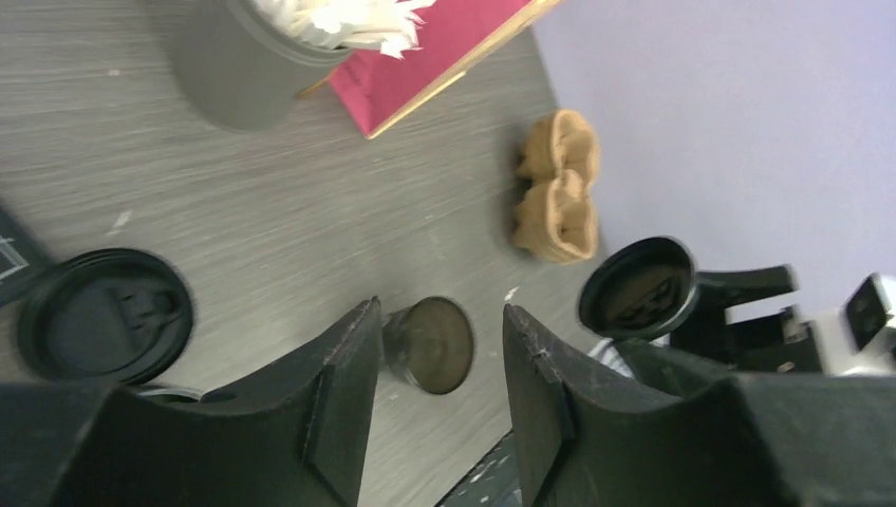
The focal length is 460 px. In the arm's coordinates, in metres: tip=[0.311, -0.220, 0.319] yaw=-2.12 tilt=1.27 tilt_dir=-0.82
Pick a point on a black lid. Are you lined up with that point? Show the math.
Black lid: pixel (104, 330)
Spot straight below the gripper: (197, 358)
Offset right in the image ≈ -0.070 m
Offset up in the image ≈ 0.010 m
Image right, in the arm's axes = (cos(yaw), sin(yaw)) = (cos(-2.12), sin(-2.12)) = (-0.522, -0.853)
Image up, in the arm's axes = (-sin(yaw), cos(yaw)) = (0.853, -0.522)
Move = offset right * image right + offset up * image up = -0.070 * (-0.522, -0.853) + 0.010 * (0.853, -0.522) = (0.045, 0.054) m
Target = tip + move = (0.311, -0.220) + (0.045, 0.054) = (0.356, -0.166) m
Distance to move = sqrt(0.045^2 + 0.054^2) = 0.070 m
Lined up (within 0.02 m)? 0.070 >= 0.02, so no
